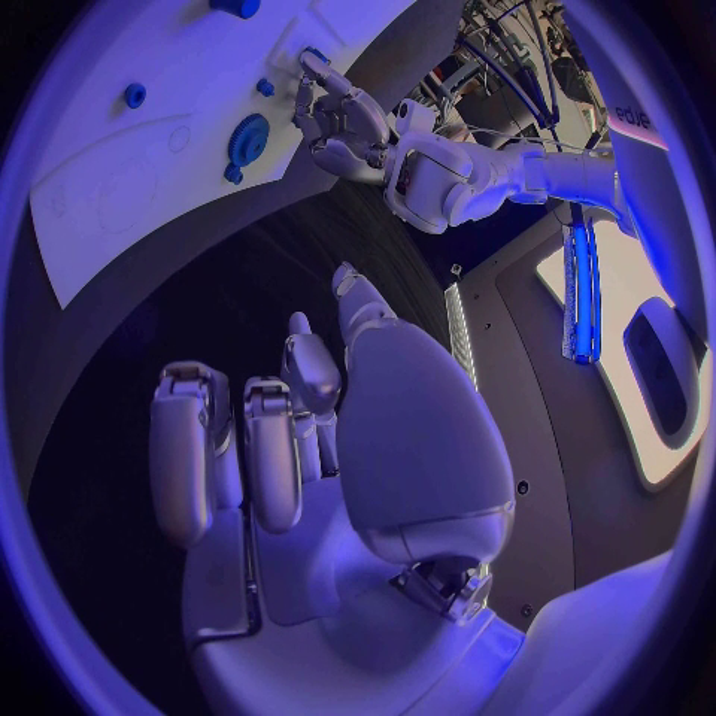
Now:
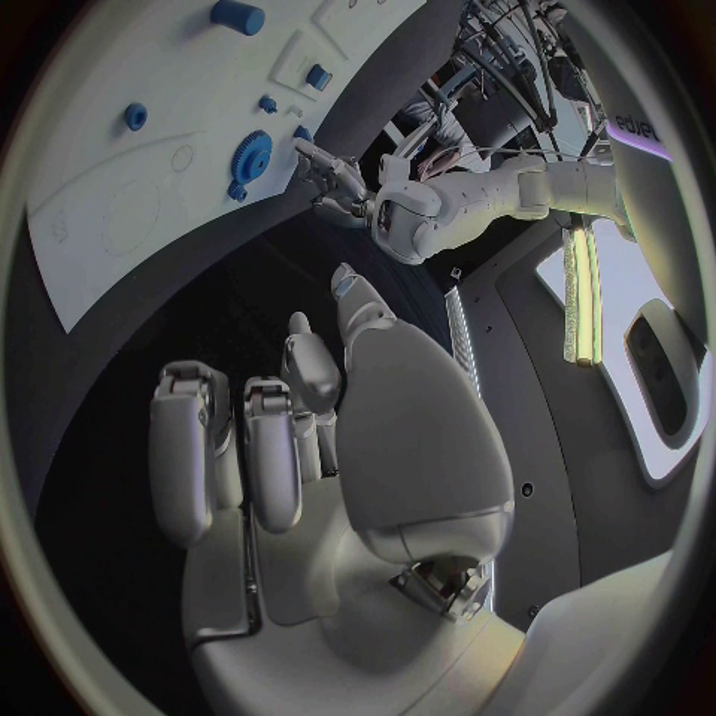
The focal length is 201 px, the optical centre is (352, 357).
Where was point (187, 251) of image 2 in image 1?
[183, 233]
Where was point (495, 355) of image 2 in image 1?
[494, 353]
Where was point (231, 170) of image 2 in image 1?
[228, 153]
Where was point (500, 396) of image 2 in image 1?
[498, 393]
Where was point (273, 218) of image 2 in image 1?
[271, 205]
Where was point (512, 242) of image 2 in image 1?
[512, 240]
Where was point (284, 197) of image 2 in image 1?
[281, 184]
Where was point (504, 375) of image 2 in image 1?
[503, 372]
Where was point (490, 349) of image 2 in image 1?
[488, 347]
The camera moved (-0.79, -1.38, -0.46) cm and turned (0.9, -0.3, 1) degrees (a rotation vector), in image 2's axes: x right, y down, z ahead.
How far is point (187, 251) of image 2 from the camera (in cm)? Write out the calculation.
Match in image 1: (183, 233)
Lens distortion: too large to triangulate
Estimated depth ≈ 21.8 cm
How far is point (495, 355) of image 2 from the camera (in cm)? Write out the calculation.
Match in image 1: (494, 353)
Lens distortion: too large to triangulate
Estimated depth ≈ 150.7 cm
